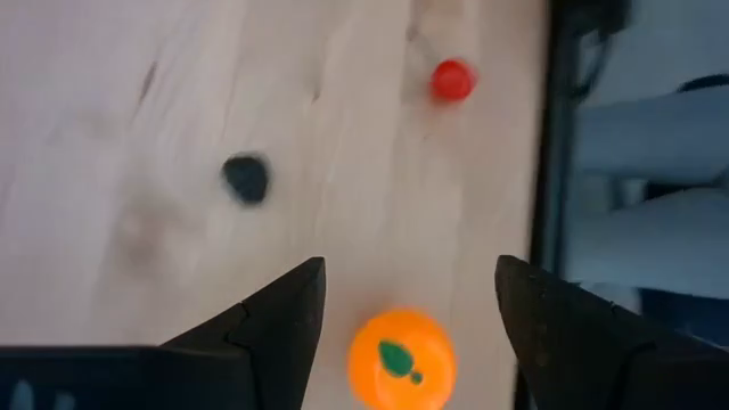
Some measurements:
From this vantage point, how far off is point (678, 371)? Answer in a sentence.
The distance from the camera to point (678, 371) is 1.7 in.
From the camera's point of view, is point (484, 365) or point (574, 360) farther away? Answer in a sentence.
In this photo, of point (574, 360) and point (484, 365), the more distant one is point (484, 365).
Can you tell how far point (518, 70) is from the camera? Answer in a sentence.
From the viewpoint of this photo, point (518, 70) is 9.3 in away.
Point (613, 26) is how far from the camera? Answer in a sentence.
Point (613, 26) is at a depth of 8.8 in.
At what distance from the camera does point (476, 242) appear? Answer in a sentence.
Point (476, 242) has a depth from the camera of 8.5 in.
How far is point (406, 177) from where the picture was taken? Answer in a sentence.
Point (406, 177) lies at roughly 8.3 in from the camera.
